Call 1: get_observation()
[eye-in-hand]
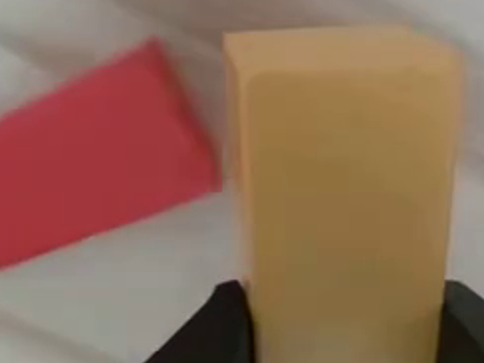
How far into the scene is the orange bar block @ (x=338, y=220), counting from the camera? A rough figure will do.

About 9 cm from the camera.

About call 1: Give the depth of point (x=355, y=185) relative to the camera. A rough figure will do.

That's 8 cm.

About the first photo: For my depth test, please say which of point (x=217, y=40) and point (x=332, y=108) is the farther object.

Point (x=217, y=40) is more distant.

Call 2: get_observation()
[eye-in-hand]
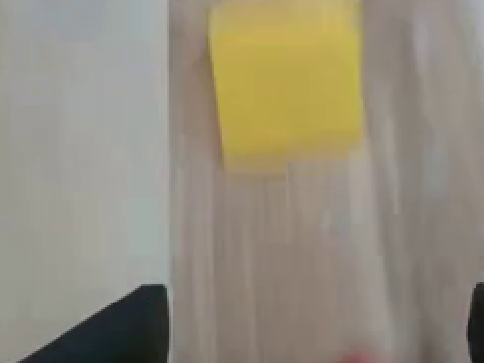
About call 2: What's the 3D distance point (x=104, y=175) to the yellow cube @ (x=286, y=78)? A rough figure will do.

About 4 cm.

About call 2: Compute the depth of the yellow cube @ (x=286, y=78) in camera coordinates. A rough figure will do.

It's roughly 13 cm from the lens.

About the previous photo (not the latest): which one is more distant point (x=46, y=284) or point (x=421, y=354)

I think point (x=46, y=284).

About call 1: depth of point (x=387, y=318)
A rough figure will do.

Its depth is about 9 cm.

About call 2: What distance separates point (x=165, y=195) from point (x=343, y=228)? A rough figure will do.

It's about 4 cm.

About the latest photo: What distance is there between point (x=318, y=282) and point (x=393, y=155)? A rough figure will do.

Just about 3 cm.

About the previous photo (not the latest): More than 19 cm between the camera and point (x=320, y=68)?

nope

